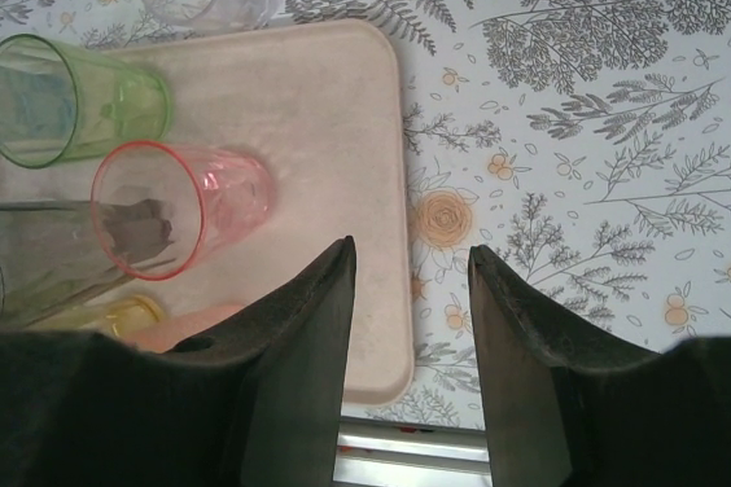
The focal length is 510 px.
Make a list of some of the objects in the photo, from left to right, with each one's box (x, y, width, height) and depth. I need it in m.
1. green transparent cup: [0, 34, 172, 134], 0.369 m
2. pink tray: [0, 21, 413, 384], 0.358 m
3. clear plastic cup: [0, 201, 124, 128], 0.303 m
4. clear plastic cup: [92, 141, 181, 140], 0.298 m

